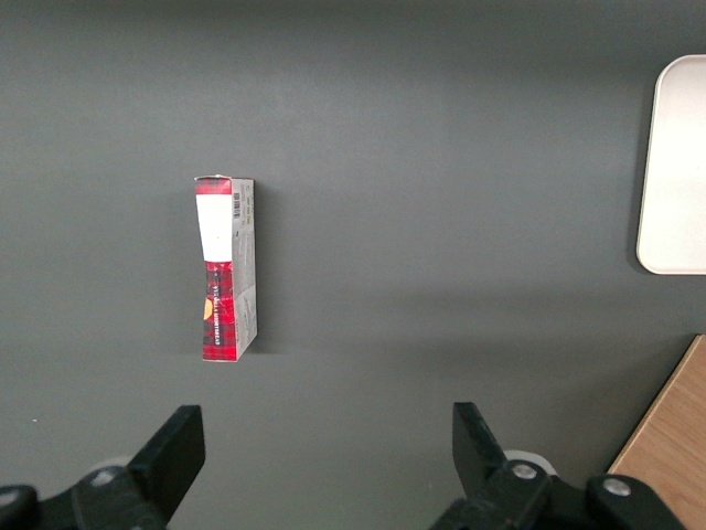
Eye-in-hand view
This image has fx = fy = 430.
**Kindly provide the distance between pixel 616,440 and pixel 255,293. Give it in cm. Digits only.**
53.7

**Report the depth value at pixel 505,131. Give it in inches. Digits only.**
20.2

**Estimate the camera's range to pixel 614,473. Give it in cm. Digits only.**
58.8

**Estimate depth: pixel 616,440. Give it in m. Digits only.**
0.594

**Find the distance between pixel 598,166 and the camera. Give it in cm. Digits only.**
52.2

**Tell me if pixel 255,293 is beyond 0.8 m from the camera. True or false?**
False.

